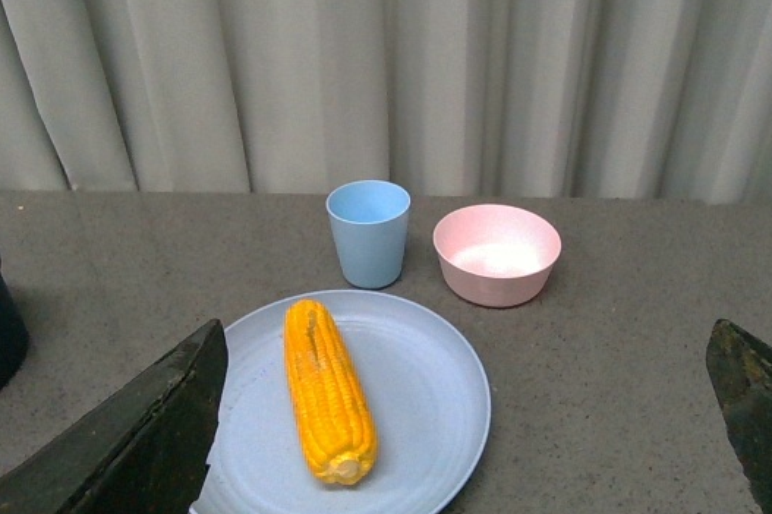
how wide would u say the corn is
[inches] 1.8 in
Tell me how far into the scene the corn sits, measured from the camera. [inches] 14.6 in
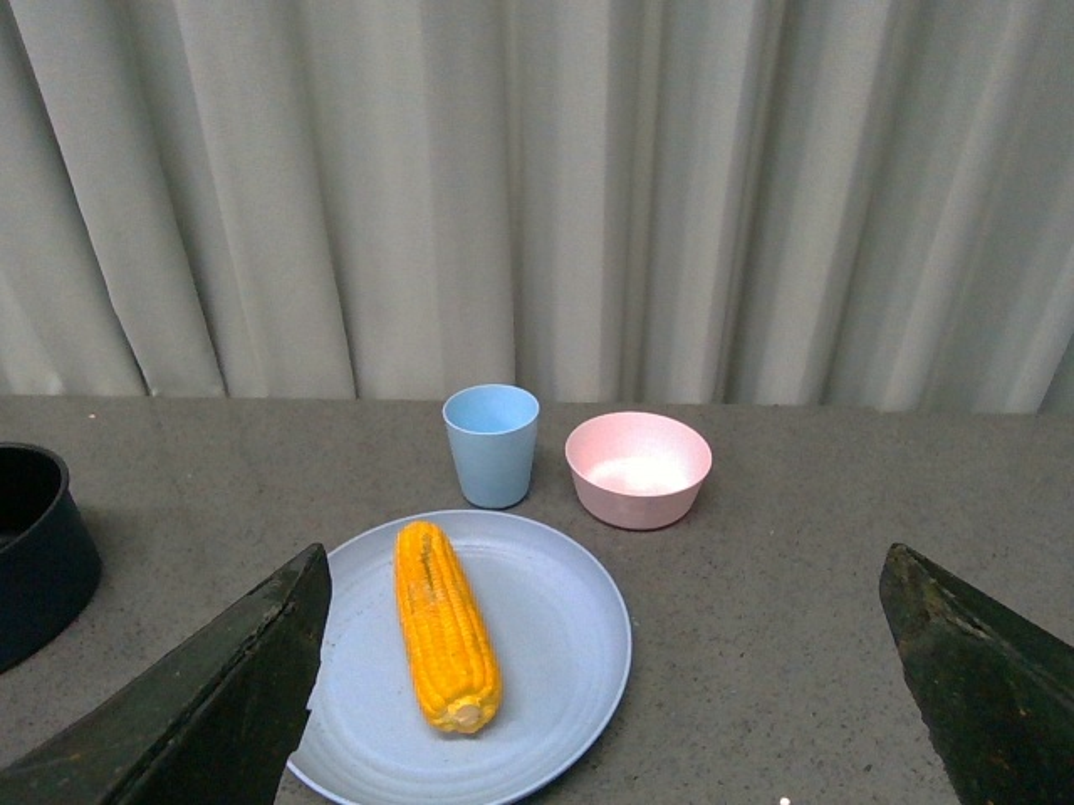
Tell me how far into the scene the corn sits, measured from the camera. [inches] 14.6 in
